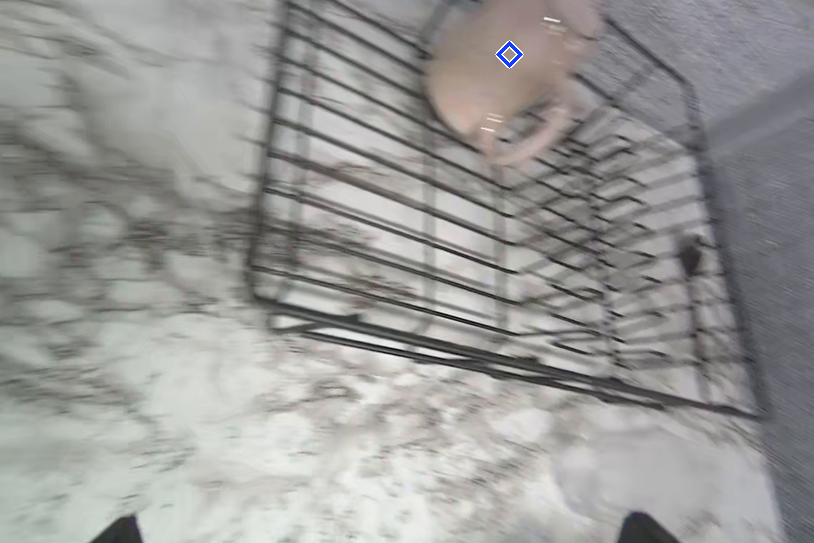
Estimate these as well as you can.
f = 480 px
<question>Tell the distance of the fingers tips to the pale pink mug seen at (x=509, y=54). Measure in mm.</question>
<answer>336 mm</answer>
